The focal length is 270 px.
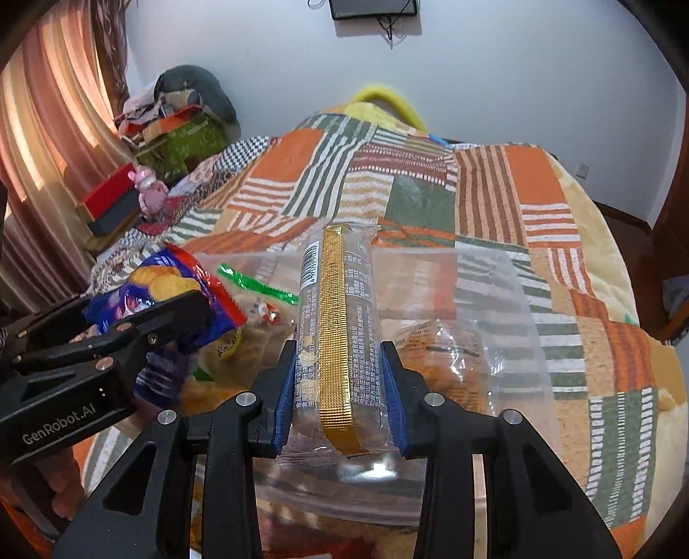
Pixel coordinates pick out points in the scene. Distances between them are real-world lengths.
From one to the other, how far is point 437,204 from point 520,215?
0.493 feet

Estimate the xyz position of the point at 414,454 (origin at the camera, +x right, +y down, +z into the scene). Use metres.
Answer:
(0.022, 0.049, 0.064)

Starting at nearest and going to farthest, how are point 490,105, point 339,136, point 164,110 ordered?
point 339,136
point 490,105
point 164,110

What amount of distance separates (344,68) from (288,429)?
149.5cm

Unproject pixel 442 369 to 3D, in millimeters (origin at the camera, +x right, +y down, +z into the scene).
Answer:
(57, 45, 131)

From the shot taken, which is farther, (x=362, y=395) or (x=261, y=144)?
(x=261, y=144)

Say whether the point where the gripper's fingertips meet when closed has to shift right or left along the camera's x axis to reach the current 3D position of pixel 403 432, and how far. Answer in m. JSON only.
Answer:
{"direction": "right", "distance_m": 0.019}

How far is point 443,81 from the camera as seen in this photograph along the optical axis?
0.948 meters

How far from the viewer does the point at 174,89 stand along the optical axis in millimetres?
1058

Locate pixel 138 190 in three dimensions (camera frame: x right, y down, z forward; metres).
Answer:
(-0.738, -0.355, 0.743)

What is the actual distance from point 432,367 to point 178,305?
0.133 m

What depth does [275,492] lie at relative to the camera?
0.436 feet

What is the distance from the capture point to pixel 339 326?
103 mm

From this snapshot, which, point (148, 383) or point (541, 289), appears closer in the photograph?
point (148, 383)

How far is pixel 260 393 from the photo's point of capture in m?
0.081

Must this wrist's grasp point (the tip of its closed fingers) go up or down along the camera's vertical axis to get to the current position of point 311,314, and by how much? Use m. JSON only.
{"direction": "up", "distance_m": 0.024}

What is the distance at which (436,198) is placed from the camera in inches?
15.68

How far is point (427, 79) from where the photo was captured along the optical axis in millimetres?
966

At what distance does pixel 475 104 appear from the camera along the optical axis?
98.2 cm

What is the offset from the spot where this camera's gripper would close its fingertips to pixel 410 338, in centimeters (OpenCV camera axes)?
(4.5, -0.4, 3.1)

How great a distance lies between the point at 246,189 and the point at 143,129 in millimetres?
1358

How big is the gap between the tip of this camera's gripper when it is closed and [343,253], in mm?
52

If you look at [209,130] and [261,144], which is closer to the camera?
[261,144]

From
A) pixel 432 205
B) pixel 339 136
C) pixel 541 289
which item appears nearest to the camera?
pixel 541 289

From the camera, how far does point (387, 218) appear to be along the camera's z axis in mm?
382

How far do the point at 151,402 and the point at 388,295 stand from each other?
20.4 cm

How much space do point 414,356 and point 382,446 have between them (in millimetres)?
68
